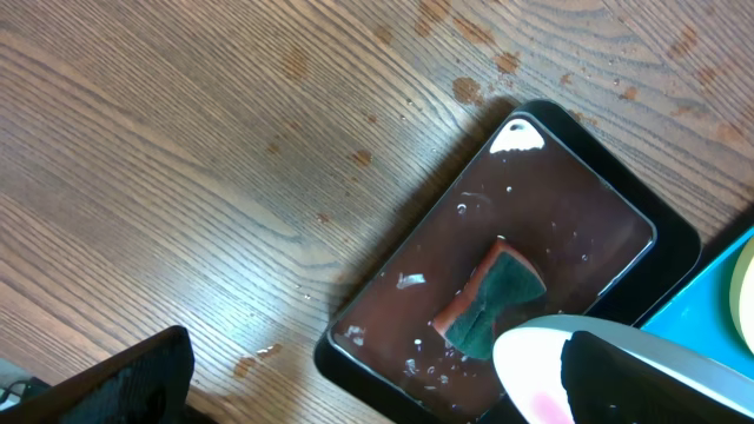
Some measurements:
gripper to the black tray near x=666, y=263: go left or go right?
Right.
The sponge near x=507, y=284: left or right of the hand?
I'm going with right.
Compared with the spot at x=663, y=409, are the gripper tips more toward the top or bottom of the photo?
The gripper tips are closer to the top edge than the spot at x=663, y=409.
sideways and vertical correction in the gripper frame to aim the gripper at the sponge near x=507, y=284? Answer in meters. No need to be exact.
Aligning the claw with the sponge near x=507, y=284 in the gripper's frame takes 0.10 m right and 0.11 m down.
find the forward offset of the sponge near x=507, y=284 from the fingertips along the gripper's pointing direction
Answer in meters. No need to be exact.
Around 0.18 m forward.
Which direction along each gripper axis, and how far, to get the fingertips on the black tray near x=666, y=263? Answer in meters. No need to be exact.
Move the gripper 0.23 m right, 0.10 m down and 0.19 m forward.
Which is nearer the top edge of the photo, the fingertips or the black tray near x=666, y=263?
The black tray near x=666, y=263 is closer to the top edge than the fingertips.
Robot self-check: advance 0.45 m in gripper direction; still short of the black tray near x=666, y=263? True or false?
false
